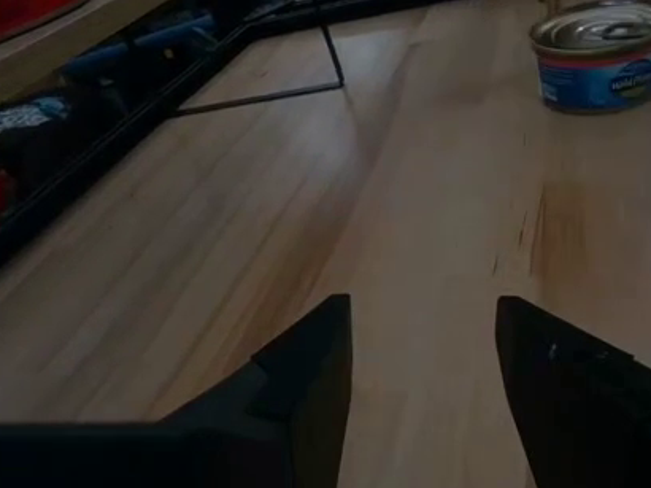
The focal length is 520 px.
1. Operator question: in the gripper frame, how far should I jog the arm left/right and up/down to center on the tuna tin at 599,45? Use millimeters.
You'd move 118mm right and 57mm up.
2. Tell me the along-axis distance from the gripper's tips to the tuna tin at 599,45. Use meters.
0.23m more.
